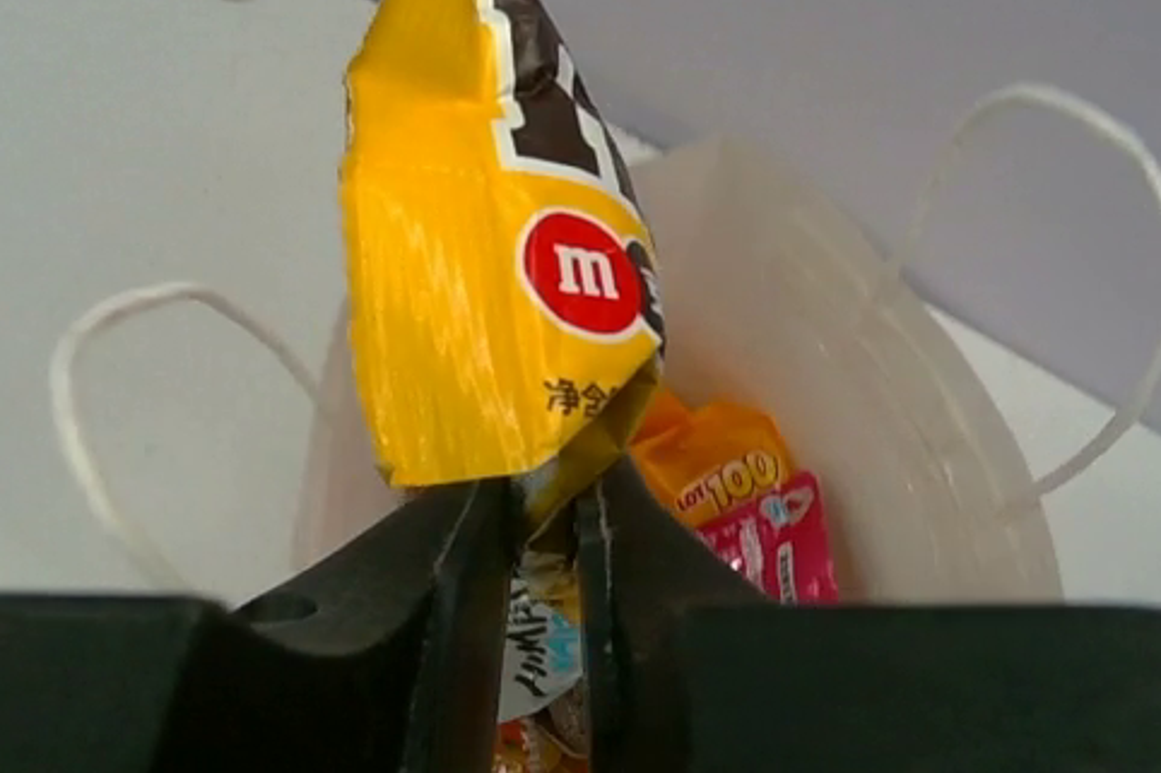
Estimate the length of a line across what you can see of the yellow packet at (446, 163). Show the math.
Actual span ≈ 3.3 cm
Edges: (343, 178), (610, 141)
Span in pixels = sqrt((610 - 343)^2 + (178 - 141)^2) = 270 px
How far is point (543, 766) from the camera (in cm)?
41.2
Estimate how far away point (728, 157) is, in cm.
30.7
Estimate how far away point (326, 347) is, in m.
0.559
